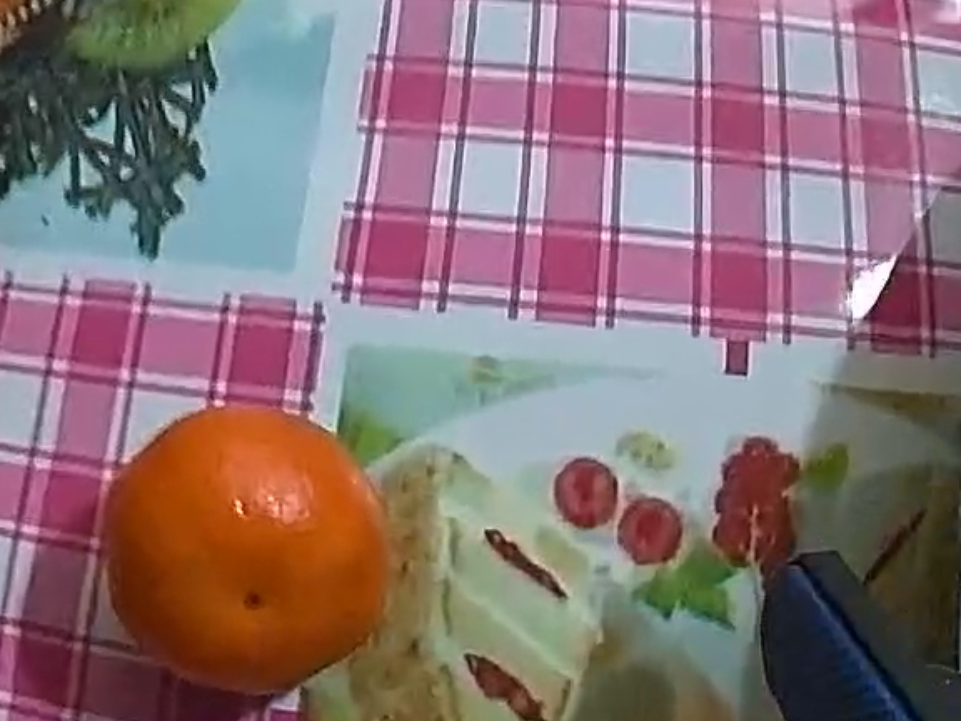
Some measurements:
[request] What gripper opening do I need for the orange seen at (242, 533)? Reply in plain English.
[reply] Side to side, the width of the orange seen at (242, 533) is about 3.5 cm.
